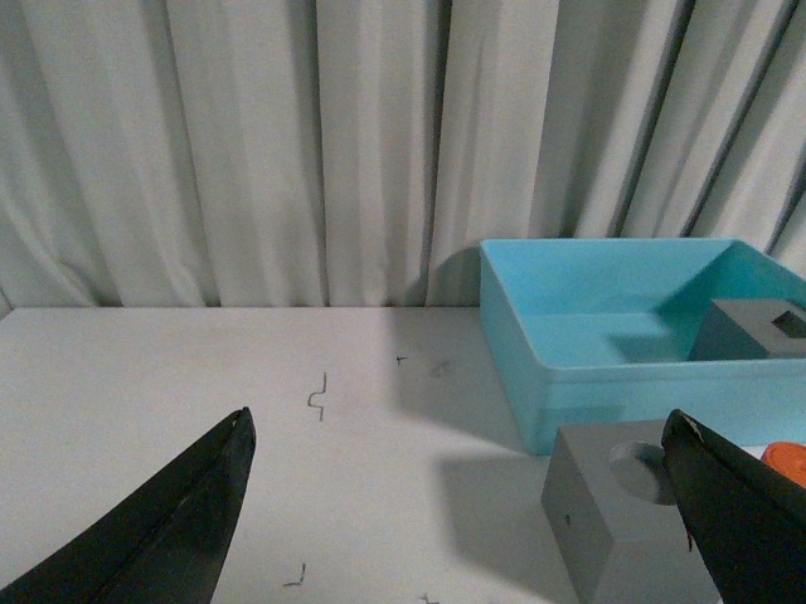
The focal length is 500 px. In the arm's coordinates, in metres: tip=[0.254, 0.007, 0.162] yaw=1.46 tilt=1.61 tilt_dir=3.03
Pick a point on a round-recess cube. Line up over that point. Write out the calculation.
Round-recess cube: at (624, 516)
Spot straight below the gripper: below the image
Gap right in the image ≈ 0.125 m
Gap up in the image ≈ 0.117 m
Image right, in the arm's axes = (cos(yaw), sin(yaw)) = (cos(1.46), sin(1.46)) = (0.111, 0.994)
Image up, in the arm's axes = (-sin(yaw), cos(yaw)) = (-0.994, 0.111)
Move = gap right × image right + gap up × image up = 0.125 × (0.111, 0.994) + 0.117 × (-0.994, 0.111) = (-0.102, 0.137) m
Target = tip + move = (0.254, 0.007) + (-0.102, 0.137) = (0.152, 0.144) m
Length of the move = √((-0.102)² + 0.137²) = 0.171 m
Already lined up (within 0.02 m)? 0.171 ≥ 0.02, so no
